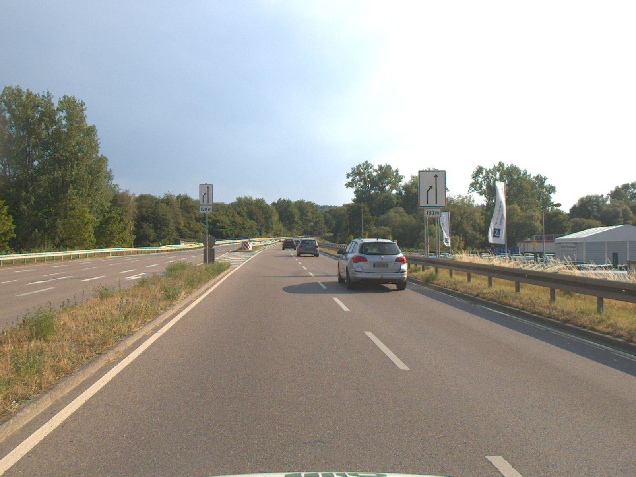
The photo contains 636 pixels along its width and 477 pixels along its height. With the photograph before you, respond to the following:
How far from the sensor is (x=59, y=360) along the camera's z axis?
23.0ft

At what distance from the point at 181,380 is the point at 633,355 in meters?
5.98

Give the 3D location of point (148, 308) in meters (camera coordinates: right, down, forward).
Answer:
(-2.97, 1.16, 11.19)

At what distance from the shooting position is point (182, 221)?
2860 cm

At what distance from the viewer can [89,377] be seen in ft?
22.4

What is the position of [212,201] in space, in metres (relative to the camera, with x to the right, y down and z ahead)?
(-4.72, -1.57, 28.65)

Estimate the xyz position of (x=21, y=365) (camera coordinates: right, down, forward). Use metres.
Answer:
(-2.81, 1.15, 6.01)

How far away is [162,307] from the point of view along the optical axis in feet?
40.6

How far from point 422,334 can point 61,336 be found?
17.9ft

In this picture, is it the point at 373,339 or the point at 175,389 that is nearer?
the point at 175,389

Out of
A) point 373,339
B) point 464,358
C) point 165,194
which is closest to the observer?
point 464,358

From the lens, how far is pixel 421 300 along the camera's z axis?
16103mm

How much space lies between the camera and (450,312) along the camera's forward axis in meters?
13.6

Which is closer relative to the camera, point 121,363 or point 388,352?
point 121,363

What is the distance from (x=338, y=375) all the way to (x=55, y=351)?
10.5ft

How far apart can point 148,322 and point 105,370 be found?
3.34 m

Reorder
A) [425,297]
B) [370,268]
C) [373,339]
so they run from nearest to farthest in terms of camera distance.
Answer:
[373,339] → [425,297] → [370,268]

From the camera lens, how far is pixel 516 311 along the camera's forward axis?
44.1 ft

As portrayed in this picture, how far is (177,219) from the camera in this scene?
28.4m

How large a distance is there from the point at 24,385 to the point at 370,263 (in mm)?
12843

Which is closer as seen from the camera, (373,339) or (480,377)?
(480,377)

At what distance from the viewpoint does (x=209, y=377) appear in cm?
701

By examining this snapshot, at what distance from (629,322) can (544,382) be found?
409 cm
